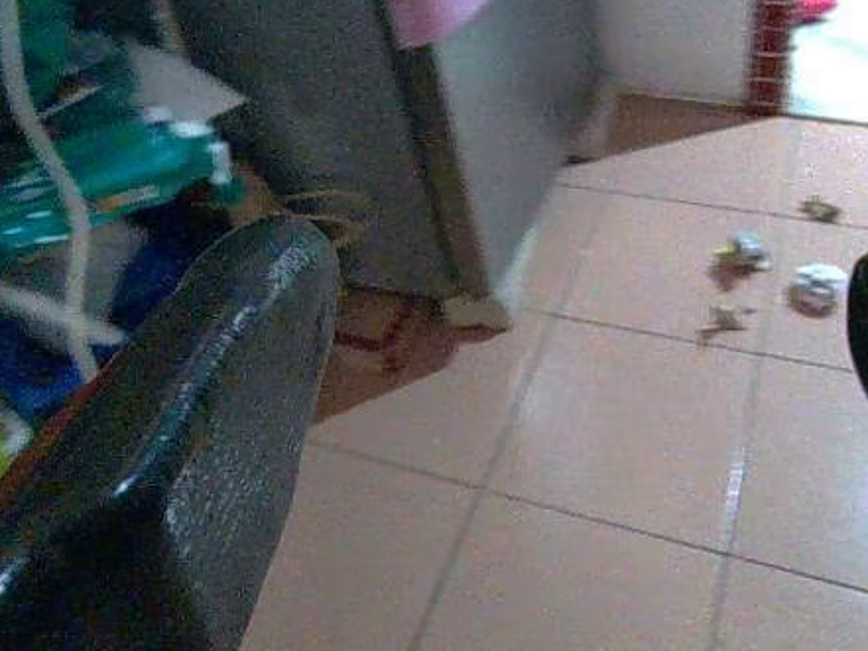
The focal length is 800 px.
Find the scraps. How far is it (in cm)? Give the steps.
Position in the image: (815, 286)
Edge pixels: (808, 315), (825, 265)
Size in the image = sqrt((825 - 808)^2 + (315 - 265)^2) = 53 px
Actual size ≈ 7.4 cm
Distance = focal length * actual size / size in the image = 800 * 7.4 / 53 = 111.7 cm
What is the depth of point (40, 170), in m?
0.649
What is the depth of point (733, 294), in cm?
108.8
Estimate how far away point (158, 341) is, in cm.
6.9
